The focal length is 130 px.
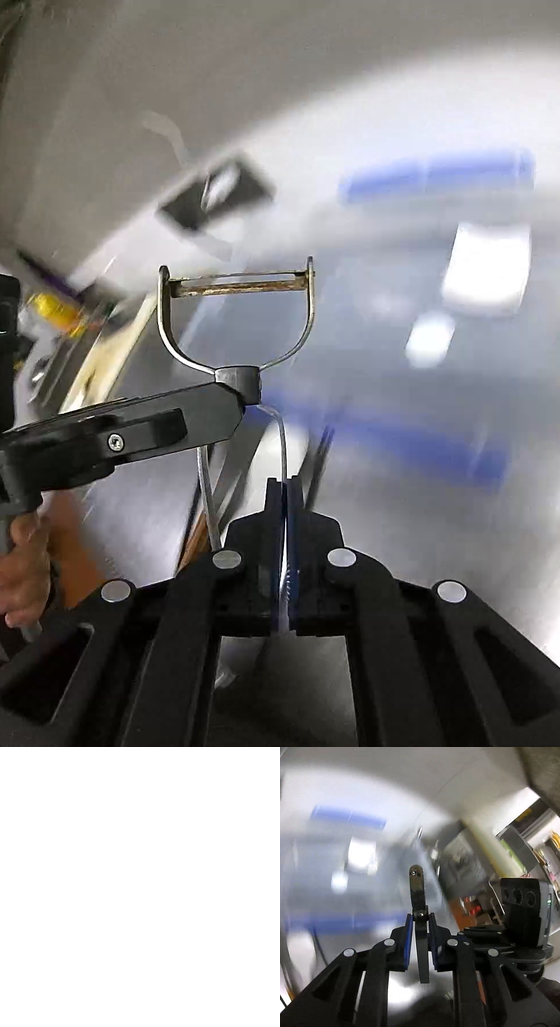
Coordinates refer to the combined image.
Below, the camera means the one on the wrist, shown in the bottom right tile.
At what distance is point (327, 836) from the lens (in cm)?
34.0

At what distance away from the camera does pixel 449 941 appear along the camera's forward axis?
84 millimetres

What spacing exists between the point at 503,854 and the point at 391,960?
0.471 m

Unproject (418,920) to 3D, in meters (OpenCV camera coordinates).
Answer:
(-0.002, 0.033, 0.126)

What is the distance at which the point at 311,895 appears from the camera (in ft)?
0.807

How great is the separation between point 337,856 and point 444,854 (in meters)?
0.462

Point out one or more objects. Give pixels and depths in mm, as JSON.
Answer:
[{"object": "peeler", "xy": [418, 898], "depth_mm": 121}]

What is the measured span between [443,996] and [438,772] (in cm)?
69.6

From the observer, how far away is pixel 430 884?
336 mm

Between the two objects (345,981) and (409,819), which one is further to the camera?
(409,819)

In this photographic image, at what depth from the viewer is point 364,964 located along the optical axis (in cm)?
6.7

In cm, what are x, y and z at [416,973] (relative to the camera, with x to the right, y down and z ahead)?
(-1.0, 23.9, 31.0)

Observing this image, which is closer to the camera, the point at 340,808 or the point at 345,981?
the point at 345,981

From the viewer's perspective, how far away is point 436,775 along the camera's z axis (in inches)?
11.98

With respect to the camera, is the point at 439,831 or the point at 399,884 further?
the point at 439,831

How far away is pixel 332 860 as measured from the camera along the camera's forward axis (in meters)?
0.322

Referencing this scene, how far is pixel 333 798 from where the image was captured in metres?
0.254

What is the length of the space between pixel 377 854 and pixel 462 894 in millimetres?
382
